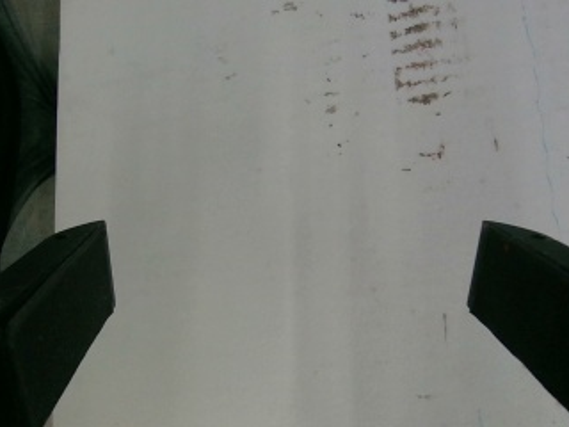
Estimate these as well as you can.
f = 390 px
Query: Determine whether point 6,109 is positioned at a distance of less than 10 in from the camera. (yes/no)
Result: No
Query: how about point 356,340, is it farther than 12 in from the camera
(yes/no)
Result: No
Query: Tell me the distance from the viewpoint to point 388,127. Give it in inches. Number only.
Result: 9.3
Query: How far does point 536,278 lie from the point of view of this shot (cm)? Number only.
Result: 7.9
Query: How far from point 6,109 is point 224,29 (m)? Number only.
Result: 0.244
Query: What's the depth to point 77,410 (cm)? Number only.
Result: 22.8
